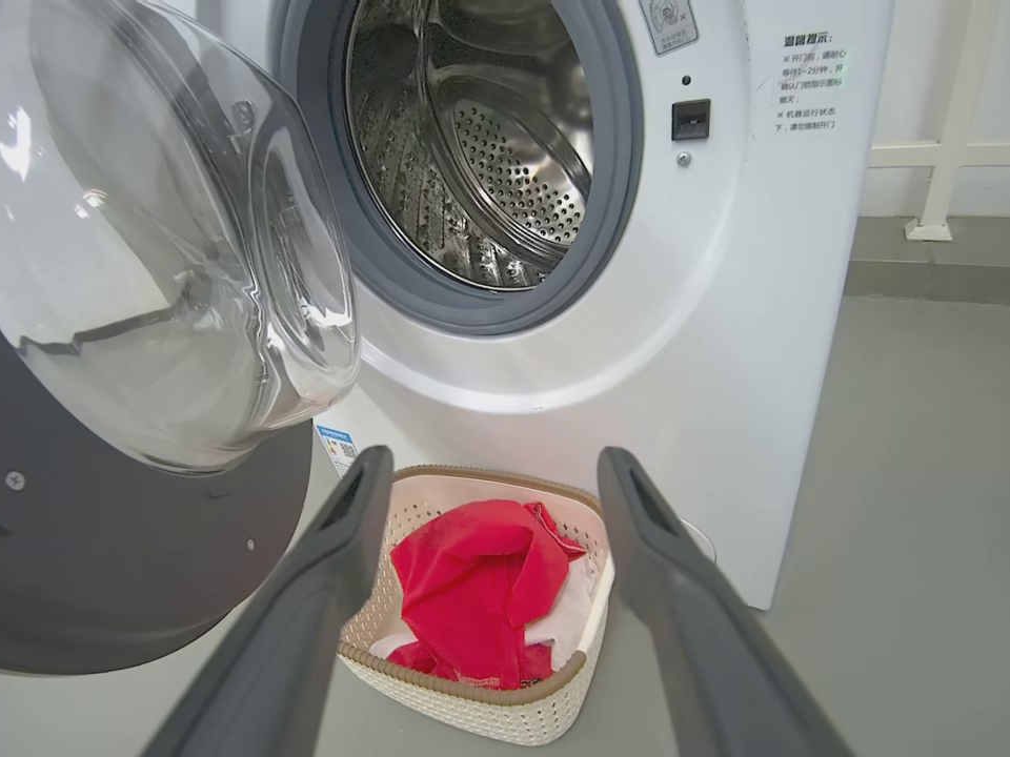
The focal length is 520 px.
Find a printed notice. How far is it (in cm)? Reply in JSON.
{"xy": [812, 72], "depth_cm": 25.9}
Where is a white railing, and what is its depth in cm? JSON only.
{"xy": [948, 154], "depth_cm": 90.7}
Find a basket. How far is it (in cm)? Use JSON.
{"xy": [523, 716], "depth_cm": 41.4}
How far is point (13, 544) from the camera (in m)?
0.193
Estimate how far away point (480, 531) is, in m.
0.514
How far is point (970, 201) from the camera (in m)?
1.021
